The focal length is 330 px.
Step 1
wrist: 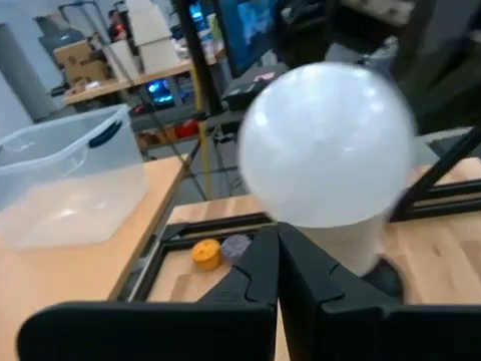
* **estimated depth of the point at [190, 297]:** 64 centimetres.
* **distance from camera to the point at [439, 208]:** 66 centimetres.
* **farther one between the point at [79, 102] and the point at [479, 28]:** The point at [79, 102].
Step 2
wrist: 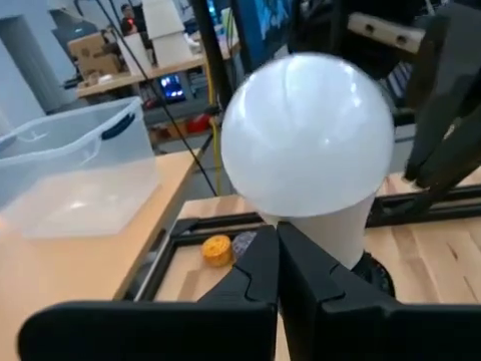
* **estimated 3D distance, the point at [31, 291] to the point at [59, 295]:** 9 centimetres.
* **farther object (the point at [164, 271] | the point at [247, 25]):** The point at [247, 25].
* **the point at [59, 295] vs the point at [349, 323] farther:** The point at [59, 295].
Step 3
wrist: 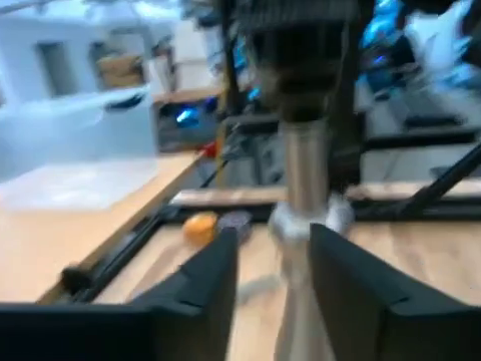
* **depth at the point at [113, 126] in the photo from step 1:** 86 centimetres.
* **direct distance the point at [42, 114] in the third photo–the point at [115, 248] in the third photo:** 35 centimetres.
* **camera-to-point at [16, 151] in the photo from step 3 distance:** 82 centimetres.
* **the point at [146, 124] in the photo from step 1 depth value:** 238 centimetres.
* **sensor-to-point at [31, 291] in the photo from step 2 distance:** 73 centimetres.
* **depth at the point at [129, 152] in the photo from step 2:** 88 centimetres.
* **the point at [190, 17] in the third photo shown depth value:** 214 centimetres.
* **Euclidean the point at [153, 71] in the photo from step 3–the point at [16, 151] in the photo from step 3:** 166 centimetres.
